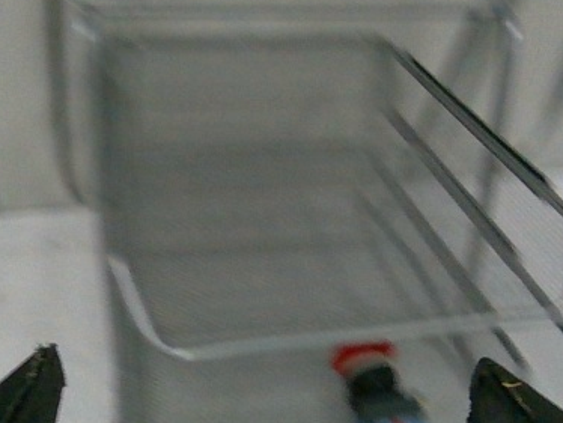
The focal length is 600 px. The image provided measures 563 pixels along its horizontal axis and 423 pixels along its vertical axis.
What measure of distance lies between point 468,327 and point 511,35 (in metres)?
0.212

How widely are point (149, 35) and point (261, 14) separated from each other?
0.321 feet

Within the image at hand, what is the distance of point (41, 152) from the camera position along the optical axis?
1.770 feet

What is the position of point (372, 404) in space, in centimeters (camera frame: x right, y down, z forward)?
(4.9, 10.4, 33.2)

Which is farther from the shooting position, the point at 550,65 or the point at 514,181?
the point at 550,65

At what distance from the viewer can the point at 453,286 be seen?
51.3 centimetres

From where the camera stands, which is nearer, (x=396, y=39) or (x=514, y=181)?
(x=514, y=181)

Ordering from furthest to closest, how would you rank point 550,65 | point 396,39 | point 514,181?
point 550,65 → point 396,39 → point 514,181

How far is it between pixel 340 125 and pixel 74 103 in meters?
0.260

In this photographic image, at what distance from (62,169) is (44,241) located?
73mm

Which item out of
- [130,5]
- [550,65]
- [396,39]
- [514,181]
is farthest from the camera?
[550,65]

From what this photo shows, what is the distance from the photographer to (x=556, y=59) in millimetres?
647

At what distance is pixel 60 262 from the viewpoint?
1.772ft

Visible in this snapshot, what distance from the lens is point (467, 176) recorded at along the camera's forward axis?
48.9 cm

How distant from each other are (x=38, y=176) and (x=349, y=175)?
0.325 meters

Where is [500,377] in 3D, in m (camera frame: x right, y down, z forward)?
(0.033, 0.025, 0.095)

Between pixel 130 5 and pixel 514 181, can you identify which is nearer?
pixel 514 181

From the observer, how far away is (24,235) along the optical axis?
56.4 cm

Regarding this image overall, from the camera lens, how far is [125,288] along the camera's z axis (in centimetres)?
28.5

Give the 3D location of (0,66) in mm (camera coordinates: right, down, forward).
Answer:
(-231, -120, 471)

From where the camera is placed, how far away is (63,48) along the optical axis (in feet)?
1.583

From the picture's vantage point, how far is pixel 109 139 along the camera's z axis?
1.234 feet

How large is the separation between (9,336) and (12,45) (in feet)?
0.775
